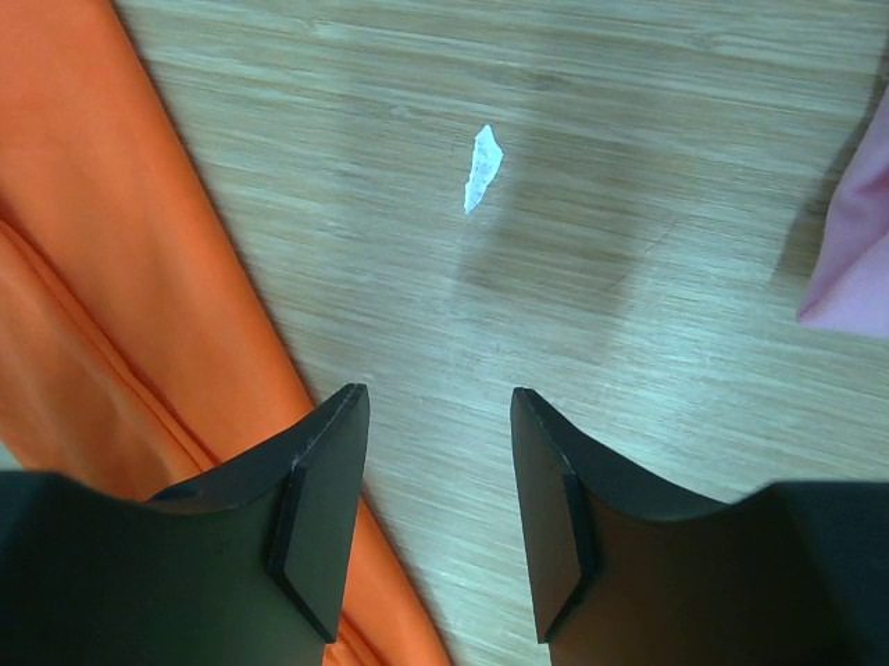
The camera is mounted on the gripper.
- Q: lateral offset of the orange cloth near (146, 368) from the end effector's fingertips. Round it.
- left 5 inches
- would 1 inch of forward travel leave the gripper short of the orange cloth near (146, 368)
Yes or no?
- yes
